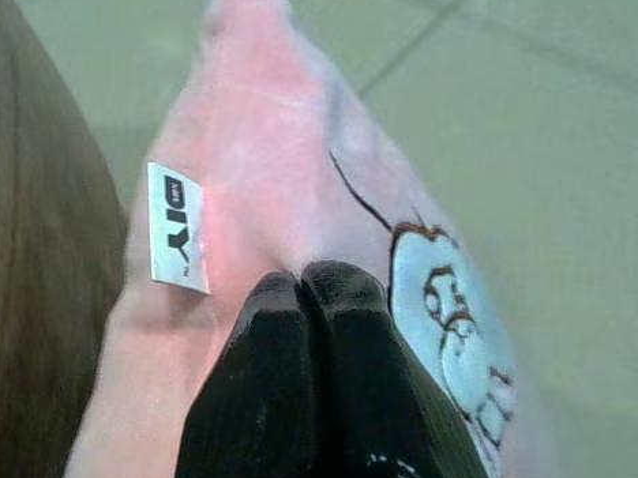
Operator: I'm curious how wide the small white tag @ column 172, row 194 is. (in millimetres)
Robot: The physical width of the small white tag @ column 172, row 194 comes out to 12 mm.
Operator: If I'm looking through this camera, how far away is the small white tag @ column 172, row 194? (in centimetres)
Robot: The distance from the camera to the small white tag @ column 172, row 194 is 14 cm.
